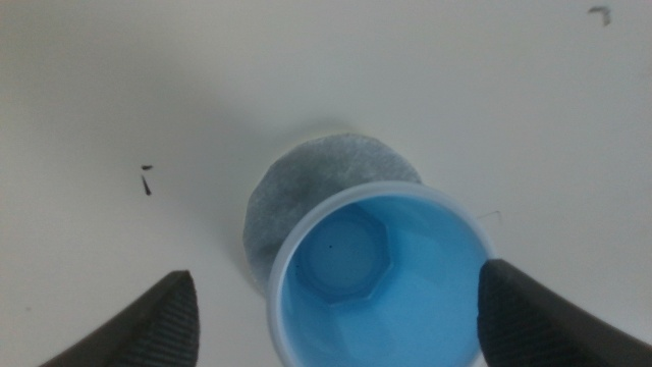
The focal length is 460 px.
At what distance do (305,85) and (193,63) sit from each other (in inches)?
1.96

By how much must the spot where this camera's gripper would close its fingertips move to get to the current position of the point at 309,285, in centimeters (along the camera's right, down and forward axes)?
(-1.1, 1.5, 8.8)

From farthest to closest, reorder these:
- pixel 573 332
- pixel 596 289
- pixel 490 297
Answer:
pixel 596 289 → pixel 490 297 → pixel 573 332

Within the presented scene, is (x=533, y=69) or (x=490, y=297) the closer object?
(x=490, y=297)

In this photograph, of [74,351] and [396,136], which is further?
[396,136]

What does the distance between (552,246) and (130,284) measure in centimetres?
20.3

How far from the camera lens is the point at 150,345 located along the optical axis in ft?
0.302

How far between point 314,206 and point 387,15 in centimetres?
9.4

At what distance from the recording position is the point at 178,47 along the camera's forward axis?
0.201 metres

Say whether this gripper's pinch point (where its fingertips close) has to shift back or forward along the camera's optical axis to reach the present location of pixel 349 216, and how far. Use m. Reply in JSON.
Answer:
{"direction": "forward", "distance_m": 0.088}

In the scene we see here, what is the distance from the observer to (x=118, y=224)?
0.661 feet

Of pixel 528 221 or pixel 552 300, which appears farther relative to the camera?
pixel 528 221

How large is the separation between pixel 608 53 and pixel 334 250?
171mm

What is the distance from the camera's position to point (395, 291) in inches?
8.20

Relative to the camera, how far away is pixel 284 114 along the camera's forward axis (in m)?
0.208

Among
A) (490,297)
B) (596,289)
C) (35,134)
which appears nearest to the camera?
(490,297)

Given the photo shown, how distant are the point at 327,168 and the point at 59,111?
11.5 centimetres

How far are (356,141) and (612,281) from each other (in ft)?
0.519

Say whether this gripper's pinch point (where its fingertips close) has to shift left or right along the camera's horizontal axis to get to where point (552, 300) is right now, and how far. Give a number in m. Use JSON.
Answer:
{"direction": "right", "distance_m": 0.042}

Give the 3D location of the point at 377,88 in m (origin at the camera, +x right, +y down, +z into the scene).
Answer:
(0.024, -0.044, 0.214)

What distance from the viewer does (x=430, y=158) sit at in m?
0.218

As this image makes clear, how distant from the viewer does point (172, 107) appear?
20.2 centimetres

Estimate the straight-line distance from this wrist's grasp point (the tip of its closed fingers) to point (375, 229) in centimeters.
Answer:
9.3

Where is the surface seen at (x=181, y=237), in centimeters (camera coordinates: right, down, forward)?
(-6.4, 2.4, 20.6)

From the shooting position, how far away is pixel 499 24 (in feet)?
0.731

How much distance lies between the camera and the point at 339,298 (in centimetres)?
21.0

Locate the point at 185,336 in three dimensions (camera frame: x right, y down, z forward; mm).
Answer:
(-33, 37, 111)
